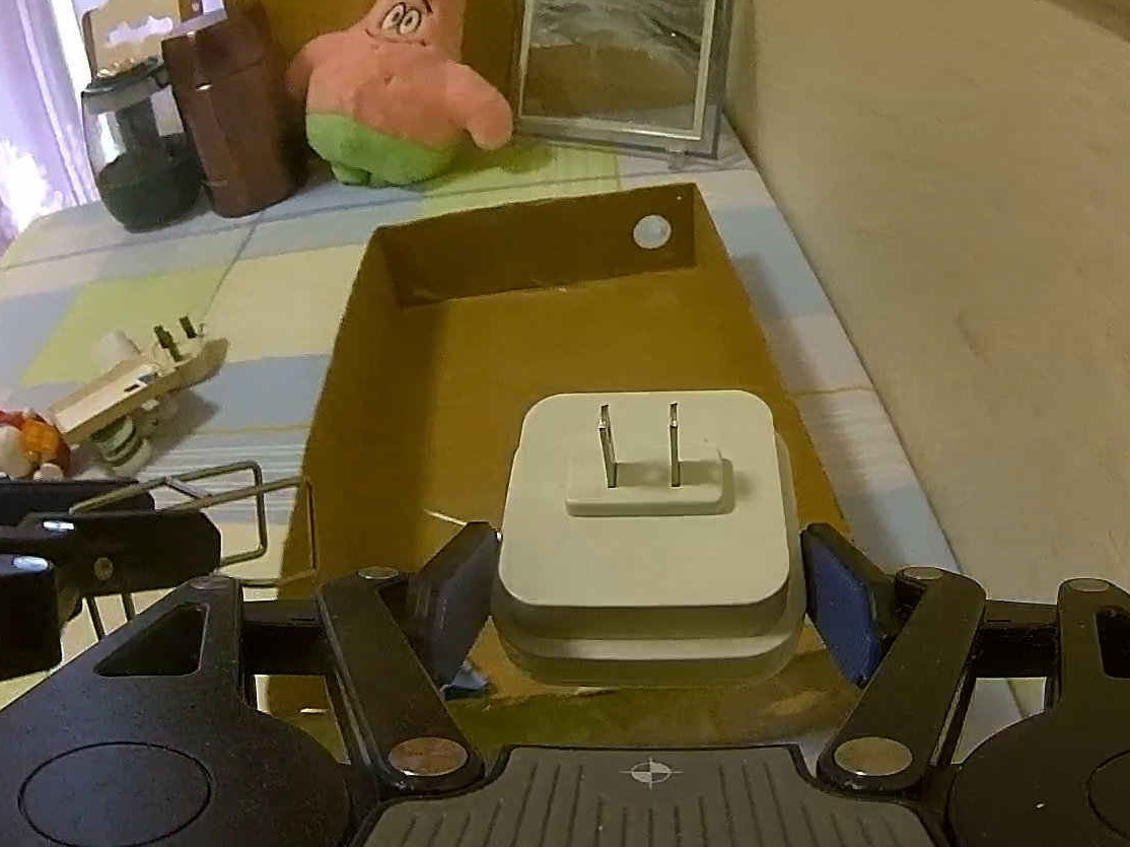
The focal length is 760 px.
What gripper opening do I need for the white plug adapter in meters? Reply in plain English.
The white plug adapter: about 0.051 meters.

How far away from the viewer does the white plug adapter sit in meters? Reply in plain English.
About 0.128 meters.

